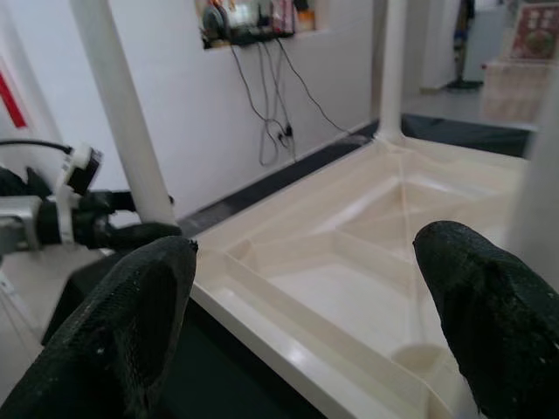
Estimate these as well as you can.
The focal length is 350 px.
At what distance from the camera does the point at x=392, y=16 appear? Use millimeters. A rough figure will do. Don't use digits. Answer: five hundred seventy-one millimetres
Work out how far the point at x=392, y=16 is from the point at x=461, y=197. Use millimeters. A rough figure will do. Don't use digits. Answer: three hundred thirteen millimetres
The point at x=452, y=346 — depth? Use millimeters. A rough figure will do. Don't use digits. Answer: eighty-three millimetres
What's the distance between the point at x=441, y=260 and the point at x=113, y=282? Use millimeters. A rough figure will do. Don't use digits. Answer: seventy-five millimetres
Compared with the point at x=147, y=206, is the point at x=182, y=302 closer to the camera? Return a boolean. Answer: true
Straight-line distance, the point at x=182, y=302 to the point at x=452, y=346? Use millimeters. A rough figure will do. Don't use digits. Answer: sixty-six millimetres
